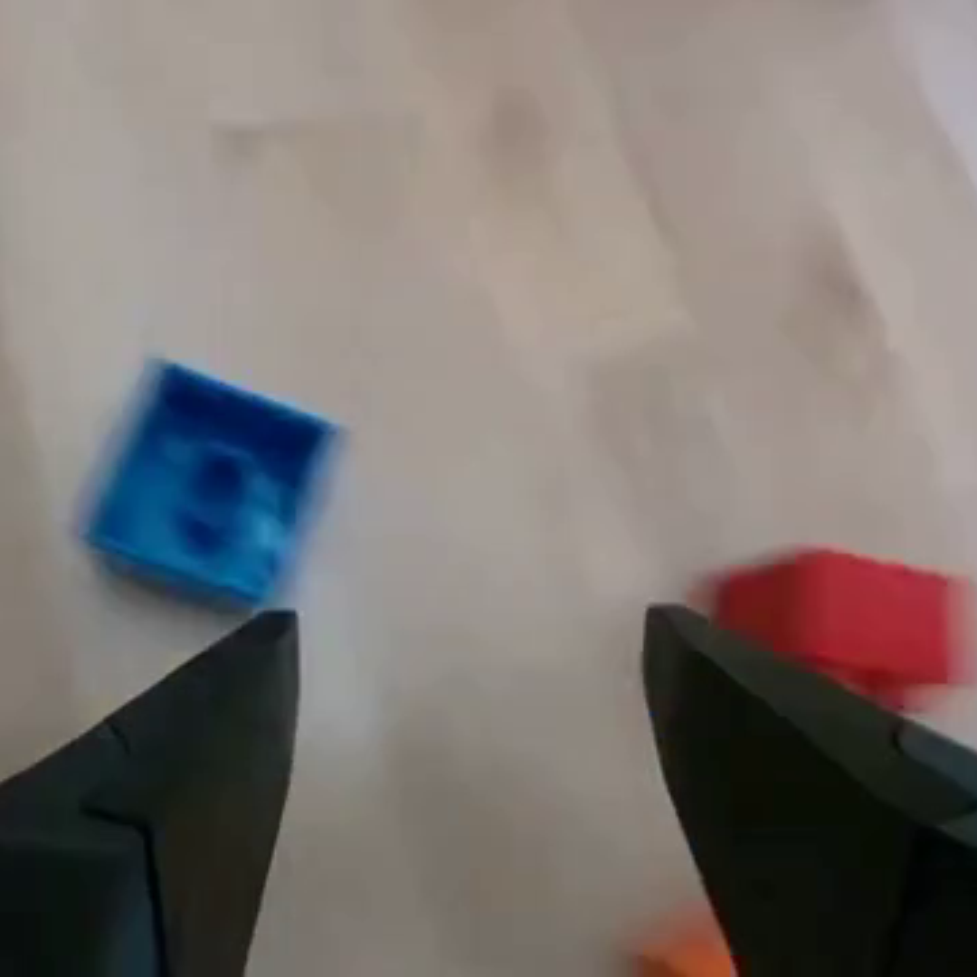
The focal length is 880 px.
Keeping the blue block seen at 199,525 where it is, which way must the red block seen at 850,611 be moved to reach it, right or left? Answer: left
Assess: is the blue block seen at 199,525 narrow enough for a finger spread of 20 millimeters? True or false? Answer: False
